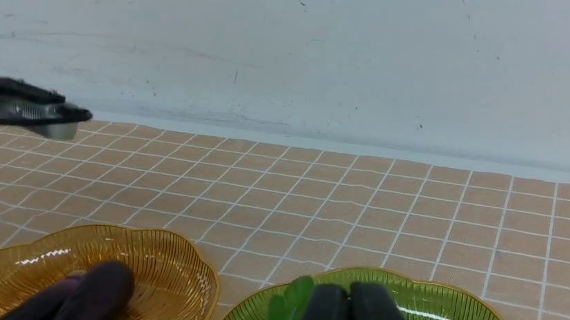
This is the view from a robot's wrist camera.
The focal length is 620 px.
The distance between the lens and the point at (21, 70) is 103.8 centimeters.
Comparing the point at (169, 104) and the point at (299, 47), the smaller distance from the camera belongs to the point at (299, 47).
The z-distance from the camera to the point at (494, 203) is 67.7 centimeters.
